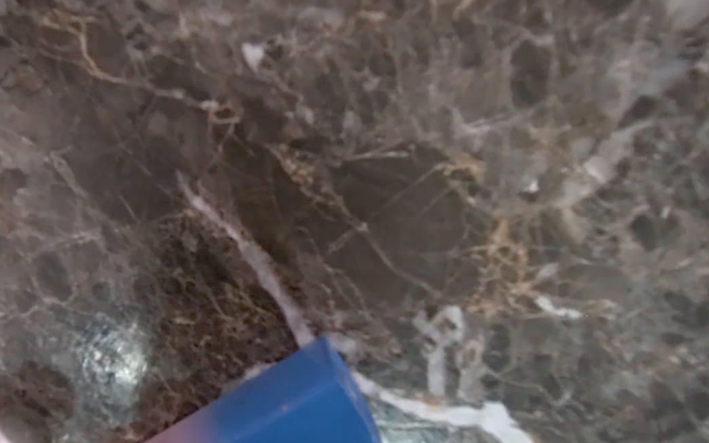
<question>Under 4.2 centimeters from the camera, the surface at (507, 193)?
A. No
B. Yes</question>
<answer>A</answer>
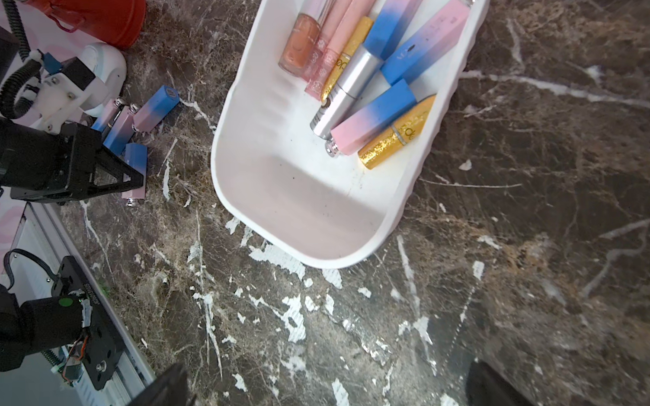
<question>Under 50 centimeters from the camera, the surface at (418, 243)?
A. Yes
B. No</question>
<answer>A</answer>
